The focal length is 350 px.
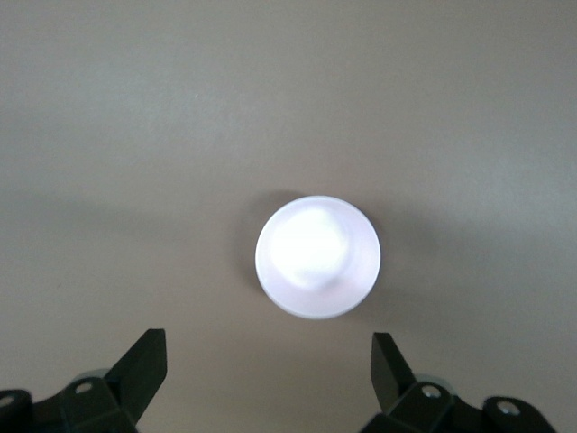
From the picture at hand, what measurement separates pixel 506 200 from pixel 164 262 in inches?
14.54

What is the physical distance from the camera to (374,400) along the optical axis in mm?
398

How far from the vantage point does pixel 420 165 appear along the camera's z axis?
36.2 centimetres

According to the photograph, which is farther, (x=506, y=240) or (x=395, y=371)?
(x=506, y=240)

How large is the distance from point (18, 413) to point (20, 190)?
1.145ft

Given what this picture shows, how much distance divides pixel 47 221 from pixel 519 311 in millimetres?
522

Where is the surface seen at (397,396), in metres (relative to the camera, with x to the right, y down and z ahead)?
(0.035, 0.058, 0.114)

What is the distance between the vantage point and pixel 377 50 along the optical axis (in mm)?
345

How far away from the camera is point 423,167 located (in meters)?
0.36

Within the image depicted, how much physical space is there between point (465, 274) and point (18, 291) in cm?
48.8

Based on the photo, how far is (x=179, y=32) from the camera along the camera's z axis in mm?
342

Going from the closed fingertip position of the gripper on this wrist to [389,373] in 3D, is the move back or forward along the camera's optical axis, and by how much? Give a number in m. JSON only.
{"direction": "back", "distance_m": 0.042}

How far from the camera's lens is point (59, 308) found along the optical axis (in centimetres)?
38.1

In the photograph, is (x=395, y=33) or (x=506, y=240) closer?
(x=395, y=33)

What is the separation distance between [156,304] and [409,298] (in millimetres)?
277

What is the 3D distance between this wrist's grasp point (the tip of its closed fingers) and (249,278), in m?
0.22

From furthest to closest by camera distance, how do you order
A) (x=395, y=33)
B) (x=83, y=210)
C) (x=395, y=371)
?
(x=83, y=210)
(x=395, y=33)
(x=395, y=371)

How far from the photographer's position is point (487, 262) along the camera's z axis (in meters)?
0.38

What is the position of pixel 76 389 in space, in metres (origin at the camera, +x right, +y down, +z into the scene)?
(-0.065, 0.051, 0.105)

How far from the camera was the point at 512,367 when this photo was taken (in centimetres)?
39.2

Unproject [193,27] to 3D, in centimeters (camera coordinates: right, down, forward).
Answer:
(-9.6, -19.0, 34.2)

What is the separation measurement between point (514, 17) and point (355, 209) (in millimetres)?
246

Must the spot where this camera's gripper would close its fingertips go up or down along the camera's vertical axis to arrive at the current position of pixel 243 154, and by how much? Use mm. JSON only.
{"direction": "up", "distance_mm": 130}

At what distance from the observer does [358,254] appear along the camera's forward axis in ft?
1.17

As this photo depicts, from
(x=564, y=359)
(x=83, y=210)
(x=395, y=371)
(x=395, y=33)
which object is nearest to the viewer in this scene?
(x=395, y=371)

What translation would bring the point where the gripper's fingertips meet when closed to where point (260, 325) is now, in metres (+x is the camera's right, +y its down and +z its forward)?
(-0.024, 0.053, 0.221)
